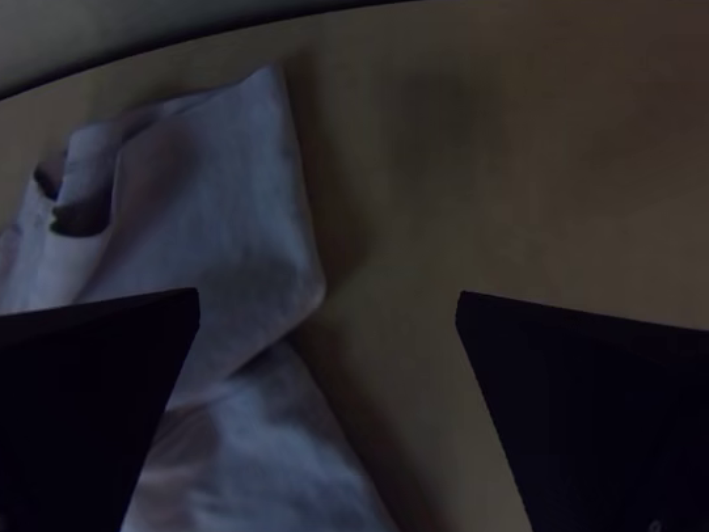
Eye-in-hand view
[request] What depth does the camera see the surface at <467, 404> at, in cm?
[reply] 15.6 centimetres
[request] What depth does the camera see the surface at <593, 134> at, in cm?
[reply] 15.0 centimetres
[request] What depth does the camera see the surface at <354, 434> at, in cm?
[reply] 16.0 centimetres
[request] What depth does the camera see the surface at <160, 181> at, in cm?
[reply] 16.8 centimetres
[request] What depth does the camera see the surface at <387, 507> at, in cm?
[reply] 15.9 centimetres
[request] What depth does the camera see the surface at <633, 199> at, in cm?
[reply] 14.8 centimetres
